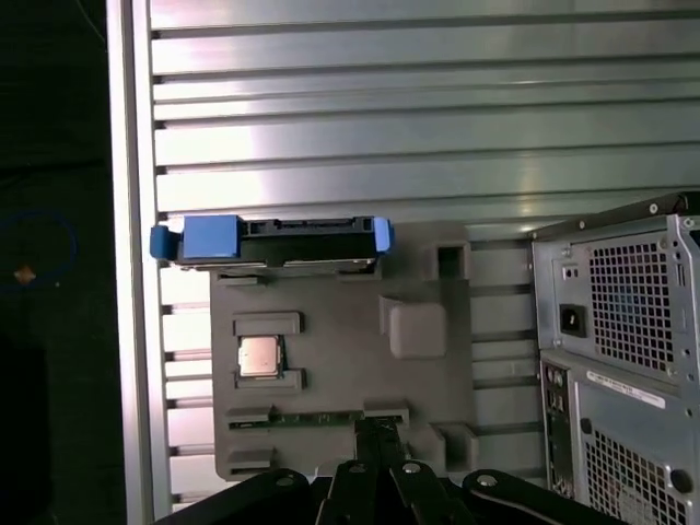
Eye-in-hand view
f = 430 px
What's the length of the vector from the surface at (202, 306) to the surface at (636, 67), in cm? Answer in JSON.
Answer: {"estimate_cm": 43.6}
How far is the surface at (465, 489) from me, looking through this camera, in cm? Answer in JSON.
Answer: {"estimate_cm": 10.8}
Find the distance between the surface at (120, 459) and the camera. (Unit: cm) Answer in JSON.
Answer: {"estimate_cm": 113.7}
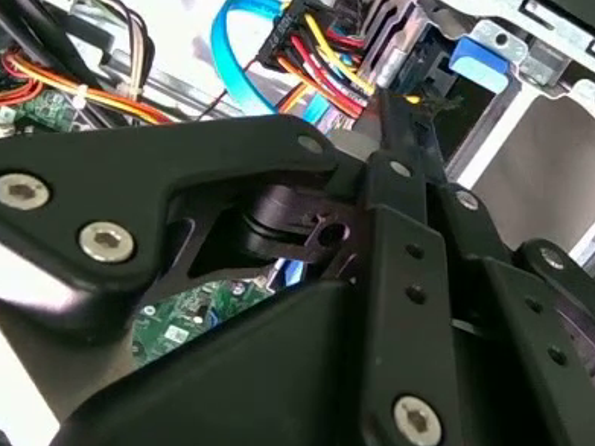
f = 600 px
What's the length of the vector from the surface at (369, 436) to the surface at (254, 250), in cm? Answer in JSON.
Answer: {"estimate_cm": 5.7}
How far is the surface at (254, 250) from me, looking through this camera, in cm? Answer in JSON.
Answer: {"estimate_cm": 11.5}
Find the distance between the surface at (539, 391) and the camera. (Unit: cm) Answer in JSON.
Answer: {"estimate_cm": 7.6}
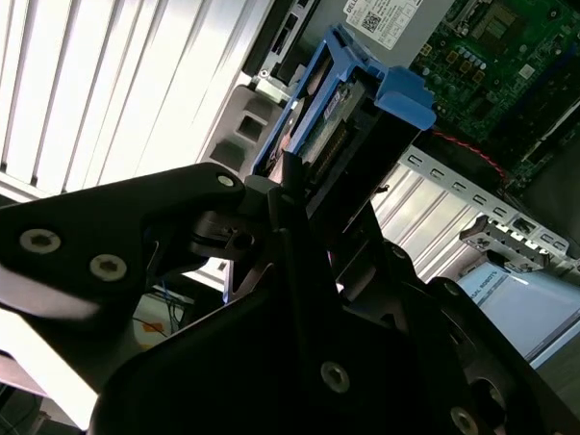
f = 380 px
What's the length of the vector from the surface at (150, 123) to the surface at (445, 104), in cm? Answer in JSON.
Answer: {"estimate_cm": 34.3}
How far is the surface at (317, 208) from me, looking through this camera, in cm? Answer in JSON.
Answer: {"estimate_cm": 13.4}
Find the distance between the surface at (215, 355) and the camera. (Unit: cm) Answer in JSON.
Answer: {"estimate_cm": 6.7}
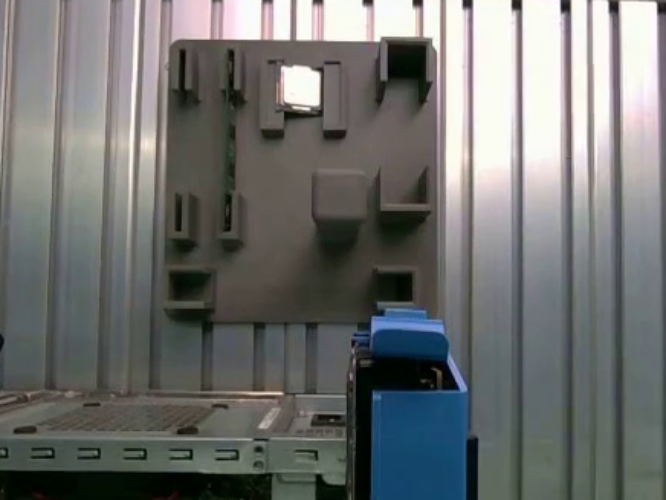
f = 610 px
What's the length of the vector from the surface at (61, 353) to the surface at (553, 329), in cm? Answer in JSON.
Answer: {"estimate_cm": 37.7}
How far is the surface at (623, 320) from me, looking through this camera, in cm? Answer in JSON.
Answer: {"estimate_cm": 45.9}
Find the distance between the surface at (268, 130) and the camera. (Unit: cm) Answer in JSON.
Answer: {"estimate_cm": 46.0}
